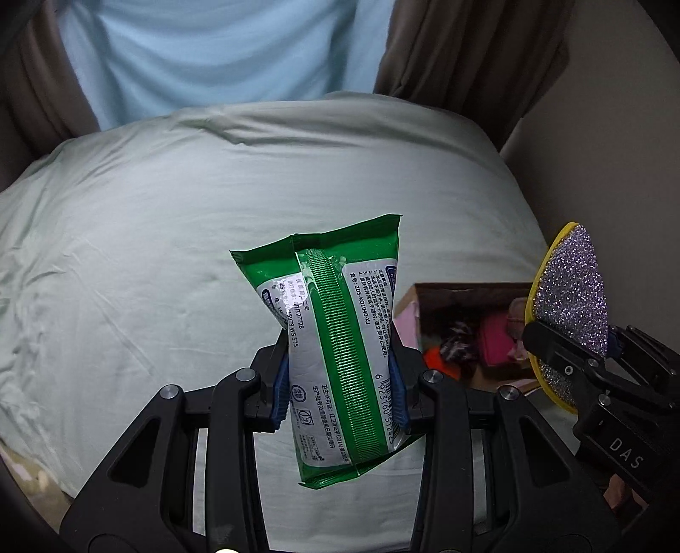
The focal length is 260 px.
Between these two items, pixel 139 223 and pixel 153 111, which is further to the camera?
pixel 153 111

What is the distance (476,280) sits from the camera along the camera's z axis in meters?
0.429

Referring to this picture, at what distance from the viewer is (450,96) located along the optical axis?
0.663 m

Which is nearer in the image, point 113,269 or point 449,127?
point 113,269

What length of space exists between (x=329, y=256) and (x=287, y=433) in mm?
314

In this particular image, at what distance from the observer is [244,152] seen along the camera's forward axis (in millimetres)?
510

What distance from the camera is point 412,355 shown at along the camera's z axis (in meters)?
0.078

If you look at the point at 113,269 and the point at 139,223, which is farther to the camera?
the point at 139,223

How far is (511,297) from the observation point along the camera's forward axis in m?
0.352

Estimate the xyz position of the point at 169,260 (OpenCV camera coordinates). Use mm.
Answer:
(-287, -7, 379)

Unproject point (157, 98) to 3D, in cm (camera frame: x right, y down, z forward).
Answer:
(-66.6, -62.1, 64.1)

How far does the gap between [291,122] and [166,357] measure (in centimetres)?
54.2

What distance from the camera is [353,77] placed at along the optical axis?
756mm

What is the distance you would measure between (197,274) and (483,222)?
1.863 ft

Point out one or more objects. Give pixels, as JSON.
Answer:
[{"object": "sponge", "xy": [571, 297]}]

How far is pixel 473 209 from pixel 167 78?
41.52 inches

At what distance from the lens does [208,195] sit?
449 mm

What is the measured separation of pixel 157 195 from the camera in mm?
435
